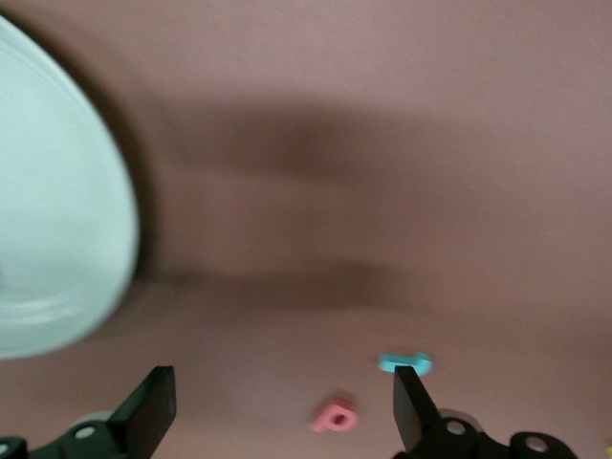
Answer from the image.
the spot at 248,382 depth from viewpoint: 27 cm.
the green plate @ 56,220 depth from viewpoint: 21 cm.
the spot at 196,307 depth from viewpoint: 24 cm.
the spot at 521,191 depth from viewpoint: 21 cm.
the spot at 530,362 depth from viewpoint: 26 cm.
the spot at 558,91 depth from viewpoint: 19 cm.
